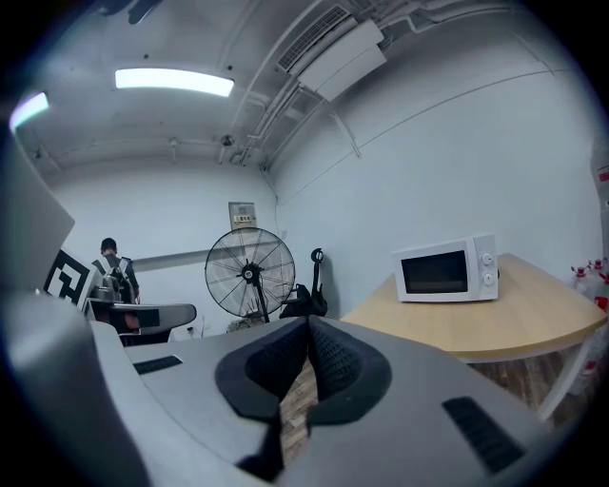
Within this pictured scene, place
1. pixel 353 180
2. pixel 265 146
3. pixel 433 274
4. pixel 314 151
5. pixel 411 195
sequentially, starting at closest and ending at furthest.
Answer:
pixel 433 274 → pixel 411 195 → pixel 353 180 → pixel 314 151 → pixel 265 146

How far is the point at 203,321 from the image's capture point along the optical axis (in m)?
1.938

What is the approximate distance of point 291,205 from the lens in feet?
8.622

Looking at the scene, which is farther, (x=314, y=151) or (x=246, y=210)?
(x=246, y=210)

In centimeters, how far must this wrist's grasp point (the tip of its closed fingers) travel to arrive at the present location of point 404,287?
72.7

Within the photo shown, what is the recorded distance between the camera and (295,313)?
1795 millimetres

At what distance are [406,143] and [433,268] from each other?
1.416 metres

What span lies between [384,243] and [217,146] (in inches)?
121.65

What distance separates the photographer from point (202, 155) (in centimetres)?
207.9

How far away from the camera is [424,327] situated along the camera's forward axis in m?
0.396

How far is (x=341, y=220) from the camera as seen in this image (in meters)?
1.895

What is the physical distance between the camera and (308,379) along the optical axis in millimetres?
1113

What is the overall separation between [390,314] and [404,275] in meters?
0.199

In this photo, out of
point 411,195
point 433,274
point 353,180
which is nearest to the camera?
point 433,274

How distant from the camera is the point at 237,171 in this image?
101.71 inches

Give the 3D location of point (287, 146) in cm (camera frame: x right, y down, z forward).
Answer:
(-34.5, -198.5, 244.2)

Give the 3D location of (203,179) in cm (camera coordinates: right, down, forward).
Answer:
(-184.9, -125.7, 215.1)

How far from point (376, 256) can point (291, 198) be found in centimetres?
180.4

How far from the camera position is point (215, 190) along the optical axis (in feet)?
7.491

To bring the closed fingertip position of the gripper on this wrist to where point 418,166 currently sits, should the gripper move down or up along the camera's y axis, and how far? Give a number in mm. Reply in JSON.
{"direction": "up", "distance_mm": 859}

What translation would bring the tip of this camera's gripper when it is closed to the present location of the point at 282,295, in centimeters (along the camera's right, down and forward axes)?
(-21.3, 38.1, 120.3)

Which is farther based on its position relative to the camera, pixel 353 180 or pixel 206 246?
pixel 206 246

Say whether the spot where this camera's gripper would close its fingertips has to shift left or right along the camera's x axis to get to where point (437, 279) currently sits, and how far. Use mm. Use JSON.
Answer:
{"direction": "right", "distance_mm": 577}

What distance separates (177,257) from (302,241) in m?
2.102

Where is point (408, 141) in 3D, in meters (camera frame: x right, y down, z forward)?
(1.057, -1.109, 1.102)

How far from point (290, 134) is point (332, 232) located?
1.918m

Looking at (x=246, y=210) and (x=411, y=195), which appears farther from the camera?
(x=246, y=210)
